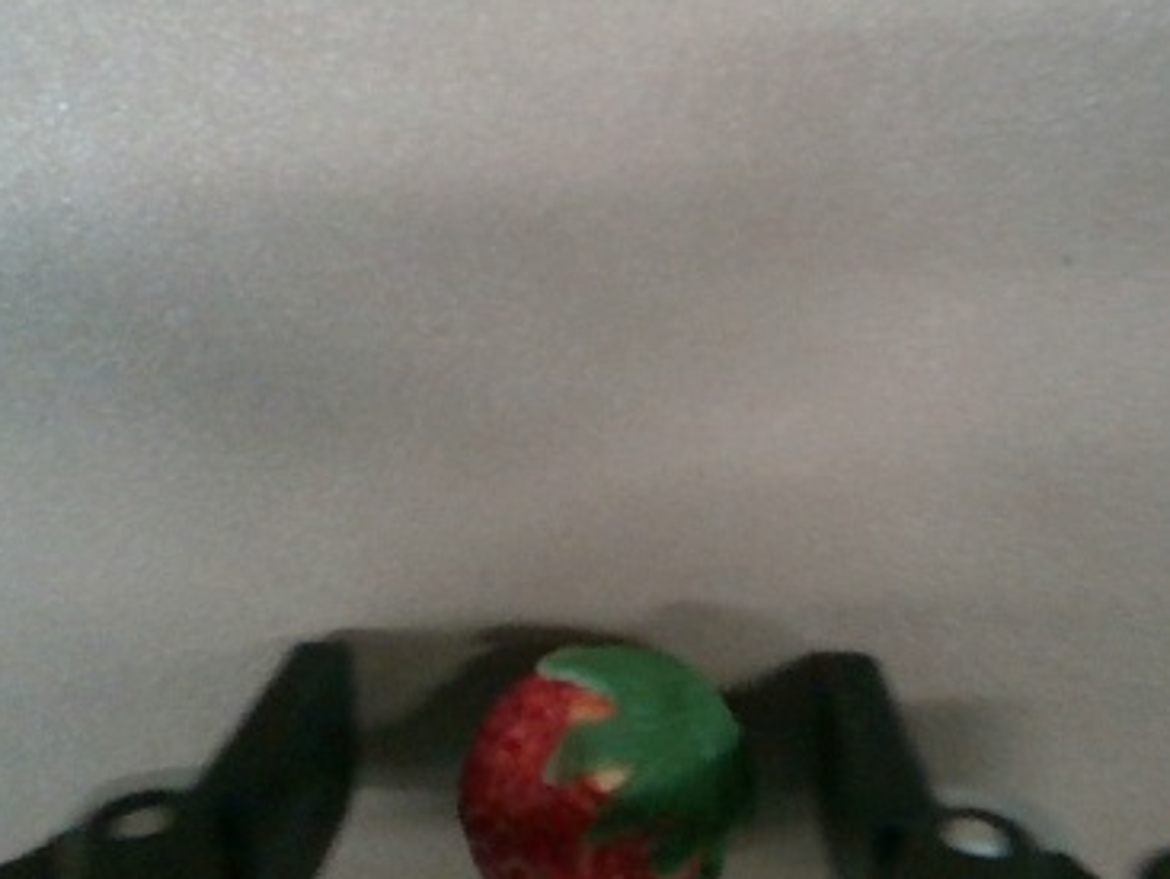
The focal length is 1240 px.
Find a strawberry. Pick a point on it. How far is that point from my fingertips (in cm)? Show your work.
Where the fingertips would meet: pixel (581, 753), depth ≈ 16.4 cm
Strawberry: pixel (602, 797), depth ≈ 12.9 cm
Forward = object depth - fingertip depth = 12.9 - 16.4 = -3.5 cm
Right of the fingertips ≈ 0.4 cm
Down from the fingertips ≈ -0.9 cm
Total distance = √(forward² + right² + down²) = √((-3.5)² + 0.4² + (-0.9)²) = 3.6 cm
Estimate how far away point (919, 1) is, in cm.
13.6
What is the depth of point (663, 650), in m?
0.149
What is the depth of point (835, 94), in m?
0.138
